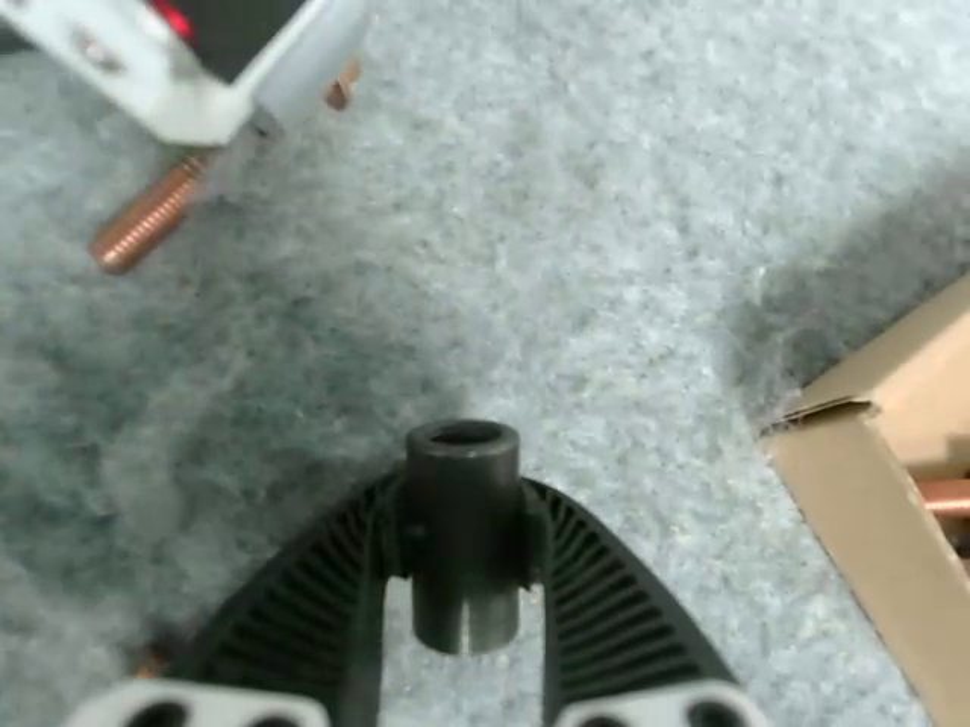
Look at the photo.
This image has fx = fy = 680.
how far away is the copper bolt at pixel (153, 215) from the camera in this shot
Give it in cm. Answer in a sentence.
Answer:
From the lens, the copper bolt at pixel (153, 215) is about 14.1 centimetres away.
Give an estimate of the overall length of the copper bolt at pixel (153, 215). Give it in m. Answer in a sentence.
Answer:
The object referred to as the copper bolt at pixel (153, 215) is roughly 0.030 metres long.
